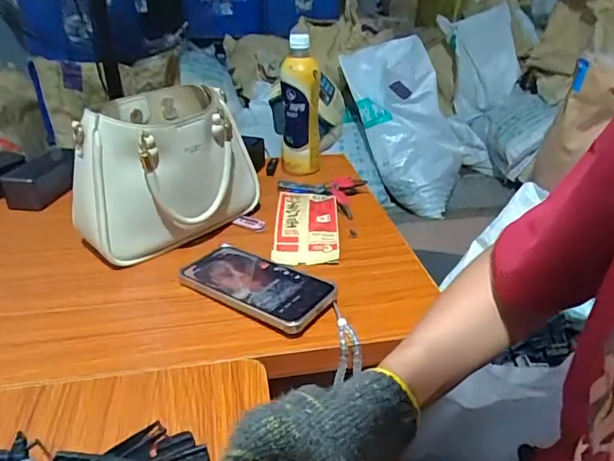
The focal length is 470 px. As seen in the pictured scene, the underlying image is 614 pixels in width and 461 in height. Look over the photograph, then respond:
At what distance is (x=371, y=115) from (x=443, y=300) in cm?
153.7

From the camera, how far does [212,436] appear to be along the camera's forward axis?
1.192ft

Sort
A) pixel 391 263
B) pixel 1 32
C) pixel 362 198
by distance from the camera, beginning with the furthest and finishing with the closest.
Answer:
1. pixel 1 32
2. pixel 362 198
3. pixel 391 263

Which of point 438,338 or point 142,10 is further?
point 142,10

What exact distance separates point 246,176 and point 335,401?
0.41 m

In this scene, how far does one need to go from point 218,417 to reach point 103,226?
26.2 cm

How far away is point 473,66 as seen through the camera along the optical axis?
2220 mm

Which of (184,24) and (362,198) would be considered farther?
(184,24)

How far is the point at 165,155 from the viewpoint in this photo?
499 millimetres

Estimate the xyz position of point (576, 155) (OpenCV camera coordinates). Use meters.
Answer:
(0.781, -0.218, 1.368)

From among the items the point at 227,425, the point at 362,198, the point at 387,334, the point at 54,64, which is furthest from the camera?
the point at 54,64

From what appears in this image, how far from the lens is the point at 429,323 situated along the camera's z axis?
320mm

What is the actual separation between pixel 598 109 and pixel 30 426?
1.46m

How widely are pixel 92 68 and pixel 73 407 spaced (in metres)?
1.08

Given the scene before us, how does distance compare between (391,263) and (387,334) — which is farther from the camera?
(391,263)

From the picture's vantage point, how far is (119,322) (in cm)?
47.3

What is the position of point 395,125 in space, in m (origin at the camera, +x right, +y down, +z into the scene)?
(0.342, -0.404, 1.814)

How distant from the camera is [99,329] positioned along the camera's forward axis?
464 mm

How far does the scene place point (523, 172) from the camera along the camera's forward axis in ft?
6.45

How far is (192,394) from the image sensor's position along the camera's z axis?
39.1 centimetres

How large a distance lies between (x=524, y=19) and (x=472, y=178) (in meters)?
0.89

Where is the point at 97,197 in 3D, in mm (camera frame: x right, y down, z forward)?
(-227, -36, 512)

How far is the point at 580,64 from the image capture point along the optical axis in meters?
1.32
